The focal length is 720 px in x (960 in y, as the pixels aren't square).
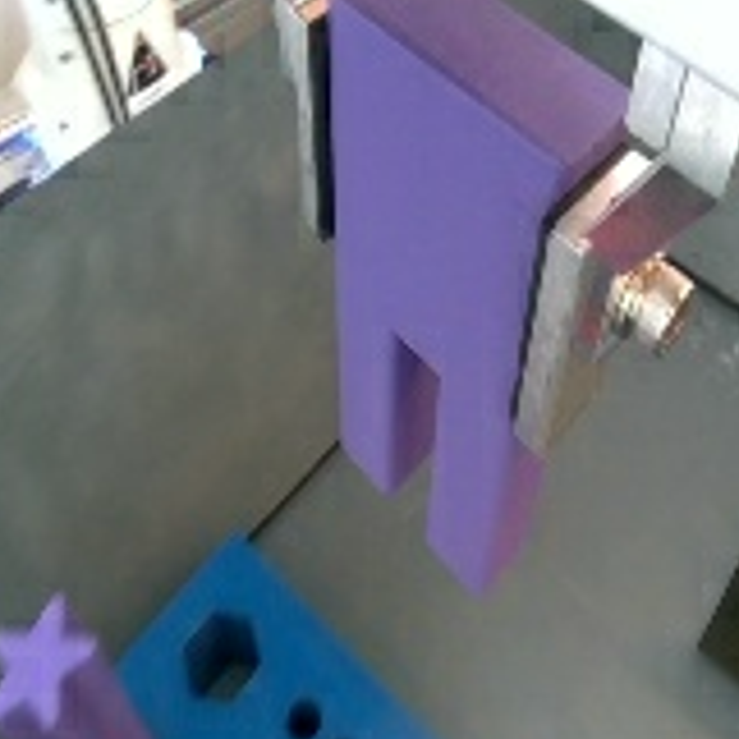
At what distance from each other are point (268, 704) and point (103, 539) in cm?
13.3

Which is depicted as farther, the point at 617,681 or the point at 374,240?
the point at 617,681

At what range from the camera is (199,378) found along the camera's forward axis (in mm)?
466

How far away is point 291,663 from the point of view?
1.259 feet

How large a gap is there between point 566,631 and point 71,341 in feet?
1.074

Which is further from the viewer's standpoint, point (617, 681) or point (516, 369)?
point (617, 681)

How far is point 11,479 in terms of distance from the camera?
15.97 inches

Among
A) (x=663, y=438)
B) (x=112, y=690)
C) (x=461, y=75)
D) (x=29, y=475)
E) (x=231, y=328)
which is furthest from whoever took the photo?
(x=663, y=438)

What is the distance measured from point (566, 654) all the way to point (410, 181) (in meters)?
0.354

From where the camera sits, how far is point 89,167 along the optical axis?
43.7cm

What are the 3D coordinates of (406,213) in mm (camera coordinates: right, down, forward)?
(7, -22, 140)

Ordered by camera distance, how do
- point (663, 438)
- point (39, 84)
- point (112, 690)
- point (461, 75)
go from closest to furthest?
point (461, 75), point (112, 690), point (663, 438), point (39, 84)

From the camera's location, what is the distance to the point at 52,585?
1.357ft

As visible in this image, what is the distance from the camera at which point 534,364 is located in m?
0.129

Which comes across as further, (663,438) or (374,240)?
(663,438)

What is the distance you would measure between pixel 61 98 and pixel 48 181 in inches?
7.12

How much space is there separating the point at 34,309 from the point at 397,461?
1.000 ft

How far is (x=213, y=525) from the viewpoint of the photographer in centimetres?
46.7

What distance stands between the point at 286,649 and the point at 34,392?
0.595ft

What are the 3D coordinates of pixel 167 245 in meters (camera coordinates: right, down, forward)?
(-0.126, -0.057, 0.459)

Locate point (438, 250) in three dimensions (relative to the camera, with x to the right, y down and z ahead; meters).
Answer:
(0.013, -0.017, 0.137)

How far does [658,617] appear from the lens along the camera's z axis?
0.440 m

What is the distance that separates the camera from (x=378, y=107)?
0.134 metres
